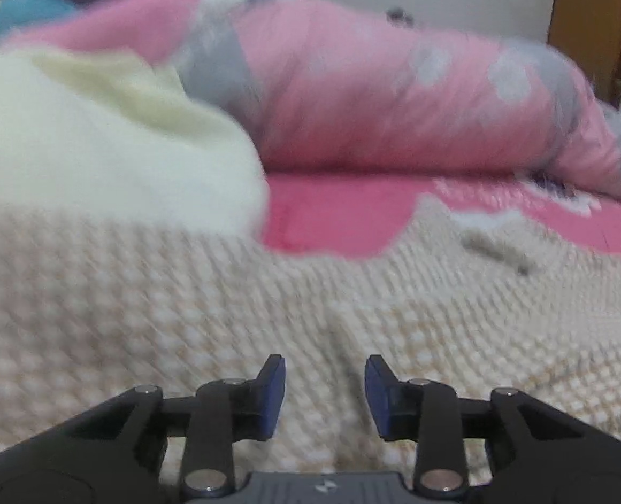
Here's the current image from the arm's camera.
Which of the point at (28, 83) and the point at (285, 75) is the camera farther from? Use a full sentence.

Looking at the point at (28, 83) and the point at (285, 75), the one further back is the point at (285, 75).

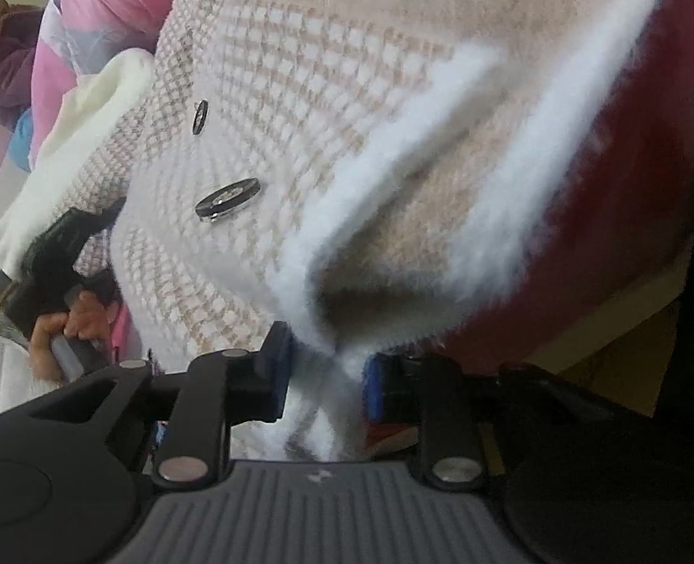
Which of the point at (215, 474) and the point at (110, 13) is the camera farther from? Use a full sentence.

Looking at the point at (215, 474) and the point at (110, 13), the one further back is the point at (110, 13).

